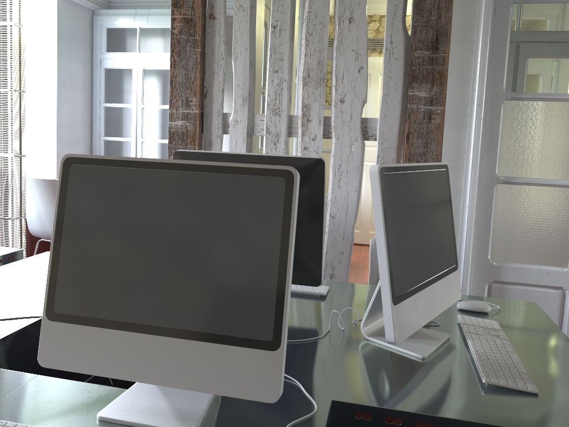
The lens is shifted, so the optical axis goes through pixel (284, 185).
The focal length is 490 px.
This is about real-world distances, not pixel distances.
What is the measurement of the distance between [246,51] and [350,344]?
5.92 ft

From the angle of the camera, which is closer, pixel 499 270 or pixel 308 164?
pixel 308 164

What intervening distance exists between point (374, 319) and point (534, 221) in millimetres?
1439

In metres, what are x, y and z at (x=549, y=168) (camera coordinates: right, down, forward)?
(1.29, -0.08, 2.40)

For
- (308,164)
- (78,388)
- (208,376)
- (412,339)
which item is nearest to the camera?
(208,376)

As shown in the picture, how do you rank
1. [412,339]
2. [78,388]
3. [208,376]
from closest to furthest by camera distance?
[208,376]
[78,388]
[412,339]

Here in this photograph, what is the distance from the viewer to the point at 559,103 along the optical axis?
237cm

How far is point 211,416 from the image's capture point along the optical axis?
3.08ft

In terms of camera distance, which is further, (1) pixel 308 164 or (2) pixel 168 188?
(1) pixel 308 164

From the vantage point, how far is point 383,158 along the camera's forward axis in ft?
8.35

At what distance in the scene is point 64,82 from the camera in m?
5.83

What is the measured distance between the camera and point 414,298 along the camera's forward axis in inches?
48.2

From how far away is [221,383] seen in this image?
878mm

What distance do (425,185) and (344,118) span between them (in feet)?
4.18

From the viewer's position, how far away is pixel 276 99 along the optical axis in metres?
2.64

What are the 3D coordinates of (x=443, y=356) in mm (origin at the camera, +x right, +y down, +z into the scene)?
(404, 435, 1254)

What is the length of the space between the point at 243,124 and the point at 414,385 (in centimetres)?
184

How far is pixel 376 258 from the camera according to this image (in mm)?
2595

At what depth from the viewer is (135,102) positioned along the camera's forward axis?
20.5 feet

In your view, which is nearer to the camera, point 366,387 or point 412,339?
point 366,387

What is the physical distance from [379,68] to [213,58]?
3.60 metres

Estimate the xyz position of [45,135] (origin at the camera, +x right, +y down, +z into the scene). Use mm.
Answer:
(-2803, -587, 5778)

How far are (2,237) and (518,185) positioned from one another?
9.97 ft
